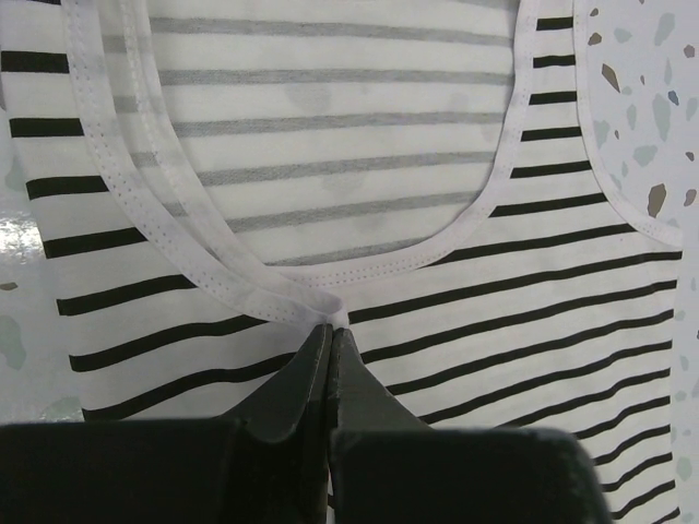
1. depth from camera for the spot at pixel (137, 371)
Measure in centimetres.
That's 15.0 centimetres.
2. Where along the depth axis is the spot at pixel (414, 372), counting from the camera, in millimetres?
Approximately 193 millimetres.
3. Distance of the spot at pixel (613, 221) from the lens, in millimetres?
Roughly 239 millimetres.
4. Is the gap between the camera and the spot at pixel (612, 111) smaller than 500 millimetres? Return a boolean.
True
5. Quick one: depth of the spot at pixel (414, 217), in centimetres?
Looks like 19.1 centimetres.
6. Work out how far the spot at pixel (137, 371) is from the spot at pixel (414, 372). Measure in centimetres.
It comes to 11.3 centimetres.
